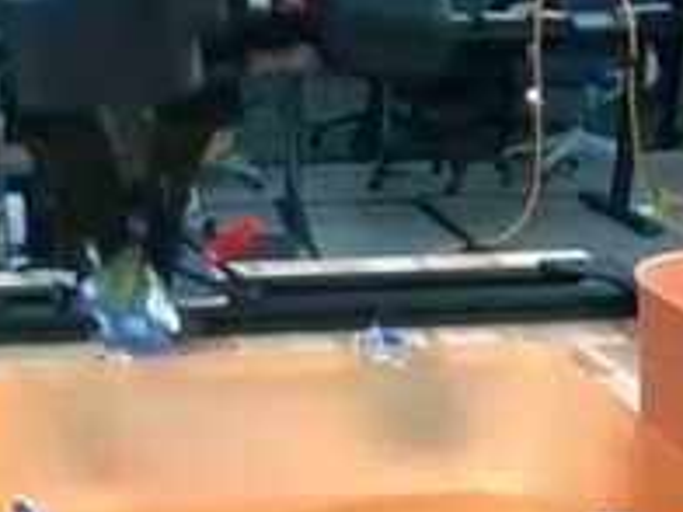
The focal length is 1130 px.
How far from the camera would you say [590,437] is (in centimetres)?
49.1

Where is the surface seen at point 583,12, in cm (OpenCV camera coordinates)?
(78.0, -80.0, 414.4)

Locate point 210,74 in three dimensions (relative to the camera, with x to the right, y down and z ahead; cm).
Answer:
(-4.0, -5.4, 34.7)

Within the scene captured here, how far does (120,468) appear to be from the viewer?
1.679 ft

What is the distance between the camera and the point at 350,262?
0.861m

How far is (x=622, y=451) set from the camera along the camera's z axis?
458 mm

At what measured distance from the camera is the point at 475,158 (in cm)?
425.9

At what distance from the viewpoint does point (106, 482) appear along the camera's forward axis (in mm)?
511

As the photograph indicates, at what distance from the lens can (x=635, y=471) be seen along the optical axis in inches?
17.45

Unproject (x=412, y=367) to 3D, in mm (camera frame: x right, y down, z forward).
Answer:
(30, 51, 527)

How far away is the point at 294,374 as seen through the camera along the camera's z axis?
517mm

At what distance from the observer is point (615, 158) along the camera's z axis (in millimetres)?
4322

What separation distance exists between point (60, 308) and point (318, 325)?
17.3 cm
